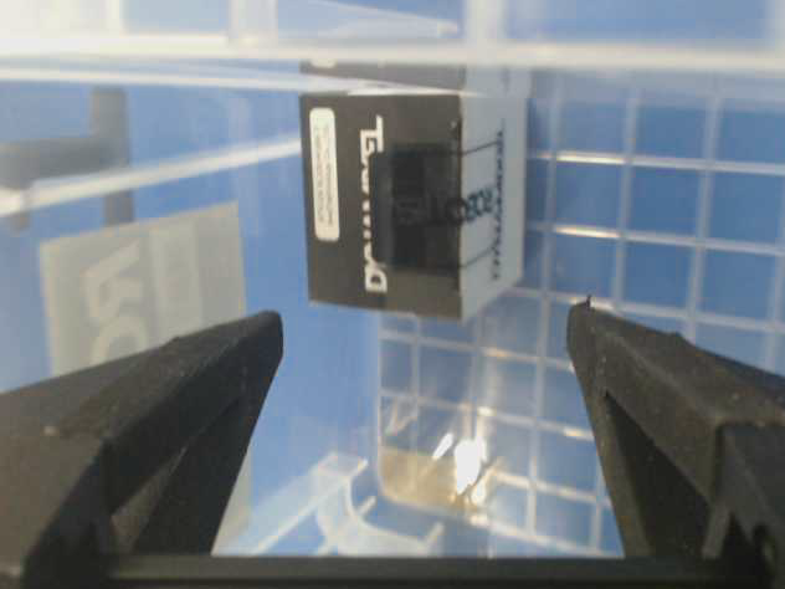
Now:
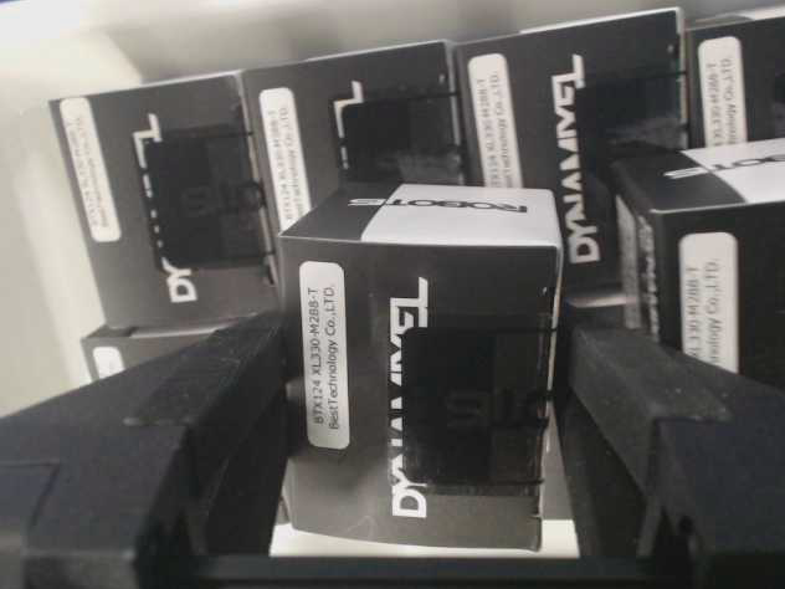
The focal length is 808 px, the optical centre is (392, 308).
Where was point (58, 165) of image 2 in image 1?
out of view
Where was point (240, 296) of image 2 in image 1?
out of view
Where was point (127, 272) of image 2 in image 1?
out of view
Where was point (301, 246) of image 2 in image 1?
moved
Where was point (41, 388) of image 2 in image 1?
out of view
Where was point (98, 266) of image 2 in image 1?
out of view
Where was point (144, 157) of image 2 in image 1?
out of view
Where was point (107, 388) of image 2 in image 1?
on the gripper
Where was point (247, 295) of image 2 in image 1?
out of view
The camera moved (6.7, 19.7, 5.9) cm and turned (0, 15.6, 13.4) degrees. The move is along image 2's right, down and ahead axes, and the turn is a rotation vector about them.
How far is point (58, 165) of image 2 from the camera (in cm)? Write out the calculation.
In image 1: out of view, so can't triangulate
Depth ≈ 24.6 cm
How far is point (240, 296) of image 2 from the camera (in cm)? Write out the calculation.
In image 1: out of view, so can't triangulate
Depth ≈ 19.8 cm
